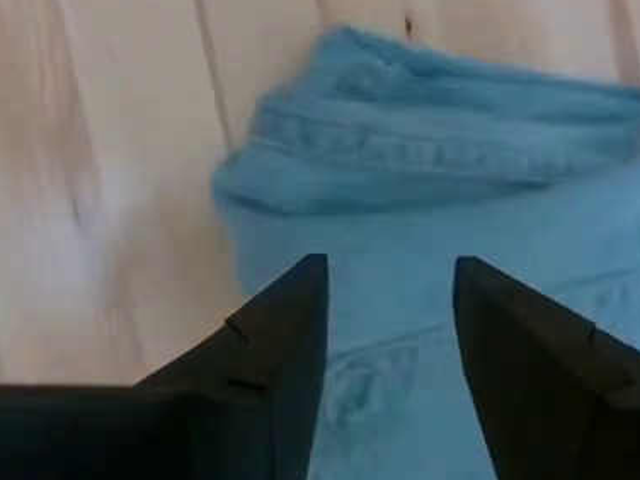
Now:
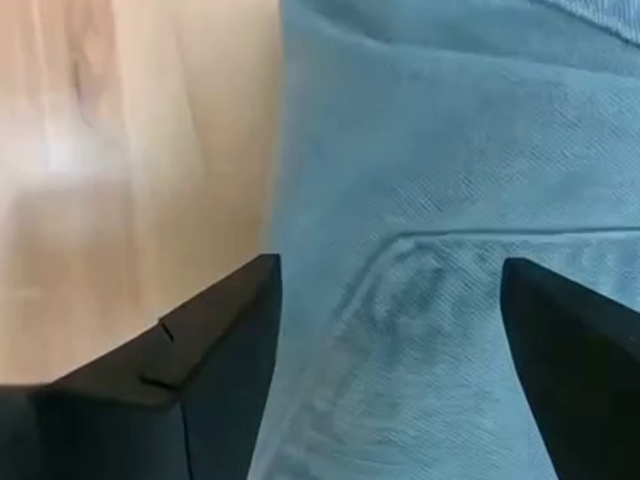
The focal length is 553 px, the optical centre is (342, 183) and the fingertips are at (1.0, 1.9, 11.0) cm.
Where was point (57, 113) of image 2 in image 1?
[67, 243]
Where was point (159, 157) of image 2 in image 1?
[147, 288]
